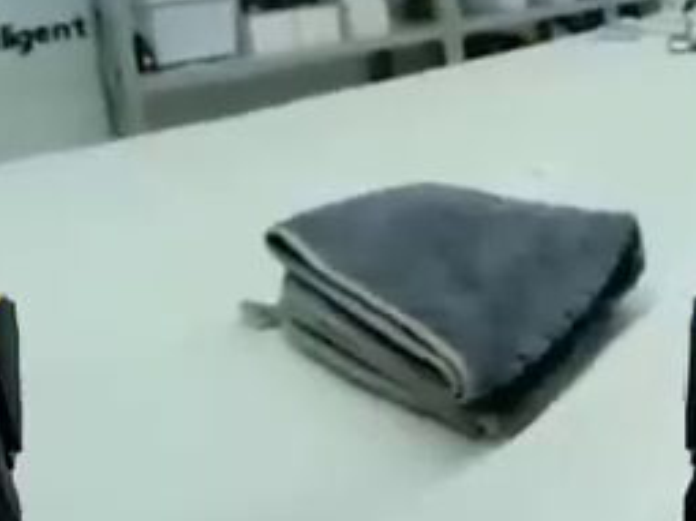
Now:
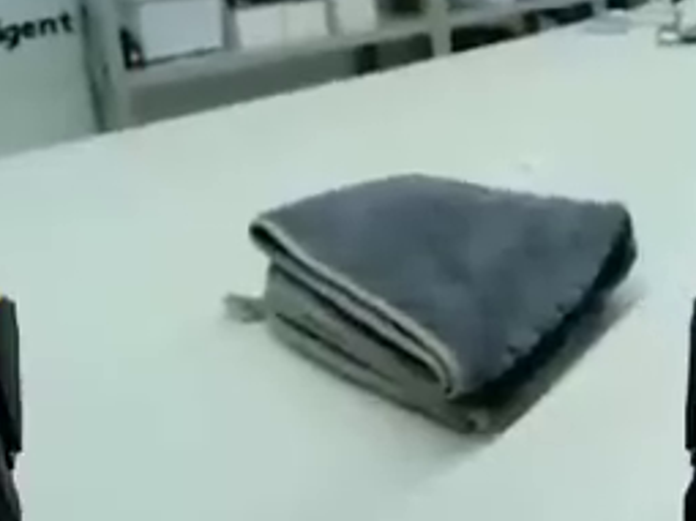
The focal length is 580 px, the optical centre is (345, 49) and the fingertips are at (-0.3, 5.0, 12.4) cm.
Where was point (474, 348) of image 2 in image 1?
[484, 356]
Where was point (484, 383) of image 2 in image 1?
[493, 389]
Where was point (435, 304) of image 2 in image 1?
[447, 312]
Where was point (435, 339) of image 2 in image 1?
[446, 346]
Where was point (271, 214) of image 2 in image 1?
[287, 222]
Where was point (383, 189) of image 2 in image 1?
[396, 197]
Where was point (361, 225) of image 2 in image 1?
[375, 232]
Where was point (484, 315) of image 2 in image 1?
[494, 322]
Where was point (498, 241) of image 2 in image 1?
[508, 248]
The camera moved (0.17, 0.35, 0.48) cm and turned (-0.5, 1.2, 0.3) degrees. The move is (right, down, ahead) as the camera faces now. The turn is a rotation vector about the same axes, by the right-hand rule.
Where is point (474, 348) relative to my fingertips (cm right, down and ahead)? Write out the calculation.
Match in image 1: (484, 356)
Lens distortion: too large to triangulate
Depth ≈ 22.3 cm
Right of the camera ≈ 5.6 cm
Down from the camera ≈ 13.0 cm
Offset = (right, down, depth) - fingertips = (5.6, 13.0, 22.3) - (-0.3, 5.0, 12.4) = (5.9, 8.0, 9.9) cm
Between the fingers? no
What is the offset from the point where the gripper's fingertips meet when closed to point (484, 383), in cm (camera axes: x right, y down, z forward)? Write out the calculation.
Match in image 1: (493, 389)
Lens distortion: too large to triangulate
Depth ≈ 21.1 cm
Right of the camera ≈ 5.9 cm
Down from the camera ≈ 14.2 cm
Offset = (right, down, depth) - fingertips = (5.9, 14.2, 21.1) - (-0.3, 5.0, 12.4) = (6.2, 9.2, 8.7) cm
Between the fingers? no
